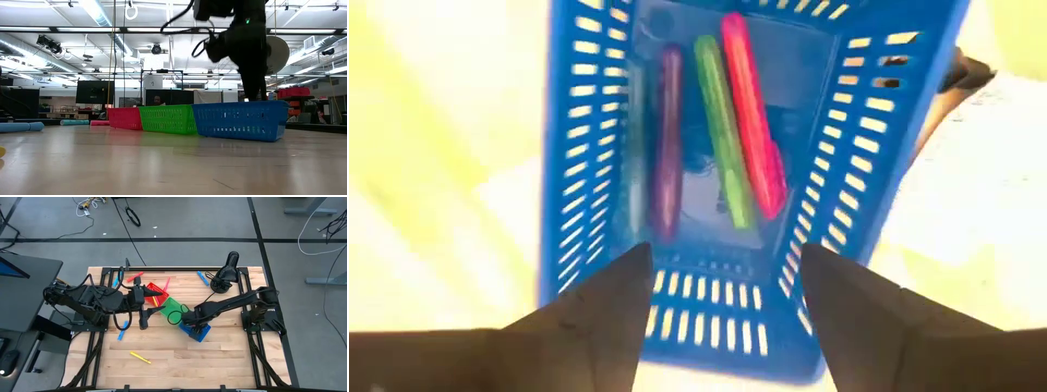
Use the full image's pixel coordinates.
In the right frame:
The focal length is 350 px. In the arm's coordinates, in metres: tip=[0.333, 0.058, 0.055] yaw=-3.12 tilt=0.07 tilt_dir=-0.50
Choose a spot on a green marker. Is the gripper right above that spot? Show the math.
Green marker: pixel (720, 130)
Where the gripper would land: (724, 196)
Offset right in the picture ≈ -0.002 m
Offset up in the picture ≈ 0.031 m
Picture right, in the arm's axes = (cos(yaw), sin(yaw)) = (cos(-3.12), sin(-3.12)) = (-1.000, -0.022)
Picture up, in the arm's axes = (-sin(yaw), cos(yaw)) = (0.022, -1.000)
Move = offset right × picture right + offset up × picture up = -0.002 × (-1.000, -0.022) + 0.031 × (0.022, -1.000) = (0.003, -0.031) m
New position = tip + move = (0.333, 0.058) + (0.003, -0.031) = (0.336, 0.027) m
Length of the move = √(0.003² + (-0.031)²) = 0.031 m
Lined up (within 0.02 m)? 0.031 ≥ 0.02, so no
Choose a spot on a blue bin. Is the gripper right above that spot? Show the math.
Blue bin: pixel (862, 130)
Where the gripper would land: (724, 196)
Offset right in the picture ≈ 0.049 m
Offset up in the picture ≈ 0.035 m
Picture right, in the arm's axes = (cos(yaw), sin(yaw)) = (cos(-3.12), sin(-3.12)) = (-1.000, -0.022)
Picture up, in the arm's axes = (-sin(yaw), cos(yaw)) = (0.022, -1.000)
Move = offset right × picture right + offset up × picture up = 0.049 × (-1.000, -0.022) + 0.035 × (0.022, -1.000) = (-0.048, -0.036) m
New position = tip + move = (0.333, 0.058) + (-0.048, -0.036) = (0.285, 0.022) m
Length of the move = √((-0.048)² + (-0.036)²) = 0.060 m
Lined up (within 0.02 m)? 0.060 ≥ 0.02, so no
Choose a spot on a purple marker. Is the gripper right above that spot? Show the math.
Purple marker: pixel (666, 141)
Where the gripper would land: (724, 196)
Offset right in the picture ≈ -0.026 m
Offset up in the picture ≈ 0.026 m
Picture right, in the arm's axes = (cos(yaw), sin(yaw)) = (cos(-3.12), sin(-3.12)) = (-1.000, -0.022)
Picture up, in the arm's axes = (-sin(yaw), cos(yaw)) = (0.022, -1.000)
Move = offset right × picture right + offset up × picture up = -0.026 × (-1.000, -0.022) + 0.026 × (0.022, -1.000) = (0.027, -0.025) m
New position = tip + move = (0.333, 0.058) + (0.027, -0.025) = (0.360, 0.033) m
Length of the move = √(0.027² + (-0.025)²) = 0.037 m
Lined up (within 0.02 m)? 0.037 ≥ 0.02, so no
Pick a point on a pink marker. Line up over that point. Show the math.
Pink marker: pixel (753, 120)
Where the gripper would land: (724, 196)
Offset right in the picture ≈ 0.011 m
Offset up in the picture ≈ 0.036 m
Picture right, in the arm's axes = (cos(yaw), sin(yaw)) = (cos(-3.12), sin(-3.12)) = (-1.000, -0.022)
Picture up, in the arm's axes = (-sin(yaw), cos(yaw)) = (0.022, -1.000)
Move = offset right × picture right + offset up × picture up = 0.011 × (-1.000, -0.022) + 0.036 × (0.022, -1.000) = (-0.010, -0.036) m
New position = tip + move = (0.333, 0.058) + (-0.010, -0.036) = (0.323, 0.022) m
Length of the move = √((-0.010)² + (-0.036)²) = 0.037 m
Lined up before the move (within 0.02 m)? 0.037 ≥ 0.02, so no
